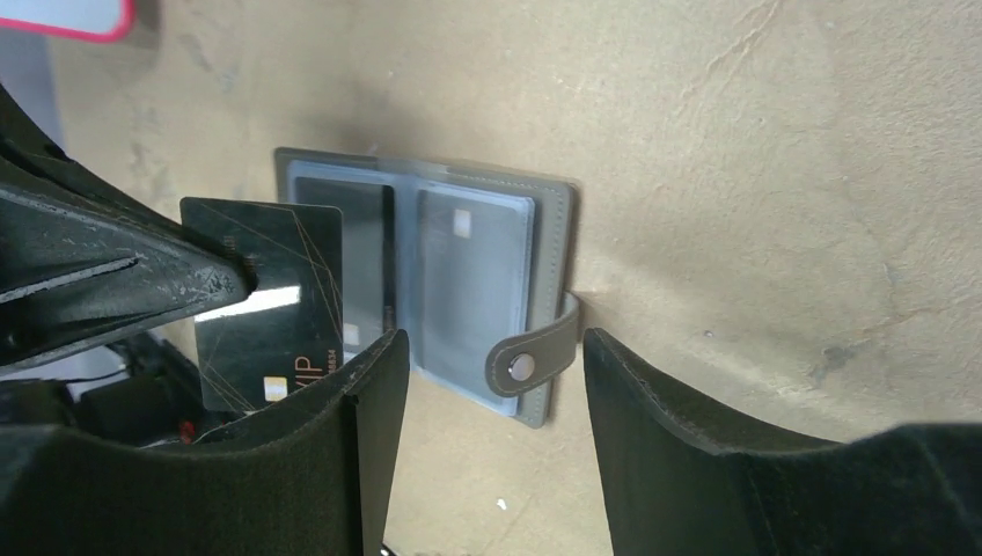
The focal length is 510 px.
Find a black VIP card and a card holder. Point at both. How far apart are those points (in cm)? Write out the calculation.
Black VIP card: pixel (268, 336), depth ≈ 18.9 cm
Card holder: pixel (482, 307), depth ≈ 21.0 cm
Offset in the image plane ≈ 8.1 cm
Depth offset = 21.0 − 18.9 = 2.1 cm
Straight-line distance = √(offset in the image plane² + depth offset²) = √(8.1² + 2.1²) = 8.4 cm
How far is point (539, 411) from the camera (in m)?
0.211
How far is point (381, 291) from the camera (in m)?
0.234
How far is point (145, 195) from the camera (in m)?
0.415
